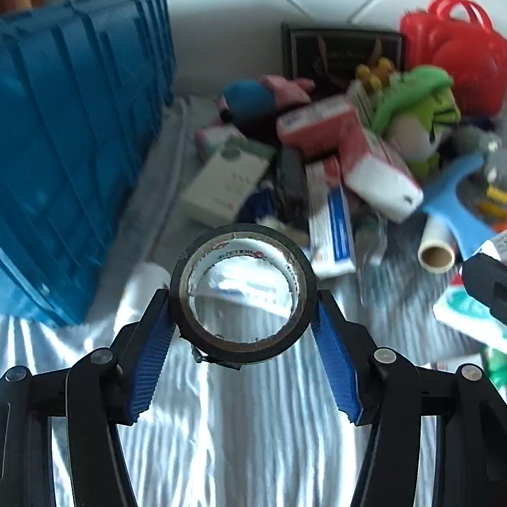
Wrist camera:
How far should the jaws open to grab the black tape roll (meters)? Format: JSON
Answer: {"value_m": 0.054}
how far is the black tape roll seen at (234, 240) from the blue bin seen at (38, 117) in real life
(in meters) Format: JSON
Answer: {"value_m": 0.173}
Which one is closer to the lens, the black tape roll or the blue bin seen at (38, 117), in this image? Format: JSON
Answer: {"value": "black tape roll"}
